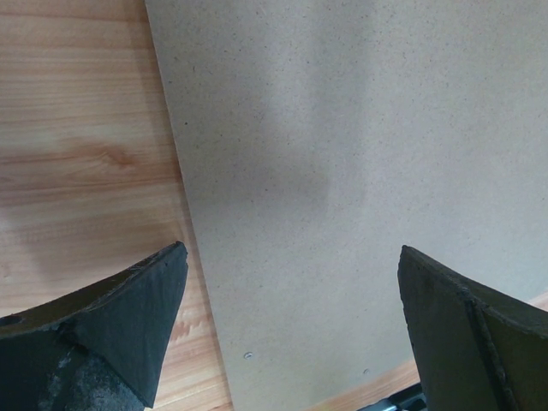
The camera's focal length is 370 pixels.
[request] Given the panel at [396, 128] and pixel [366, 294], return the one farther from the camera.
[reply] pixel [366, 294]
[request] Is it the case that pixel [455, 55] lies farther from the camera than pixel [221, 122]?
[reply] Yes.
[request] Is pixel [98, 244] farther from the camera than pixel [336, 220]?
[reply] No.
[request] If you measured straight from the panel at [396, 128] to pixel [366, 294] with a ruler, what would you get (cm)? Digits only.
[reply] 10.8
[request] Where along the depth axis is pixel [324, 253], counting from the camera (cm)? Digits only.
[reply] 19.2
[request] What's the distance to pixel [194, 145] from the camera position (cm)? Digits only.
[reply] 13.6
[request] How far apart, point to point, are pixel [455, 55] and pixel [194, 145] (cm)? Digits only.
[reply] 11.9
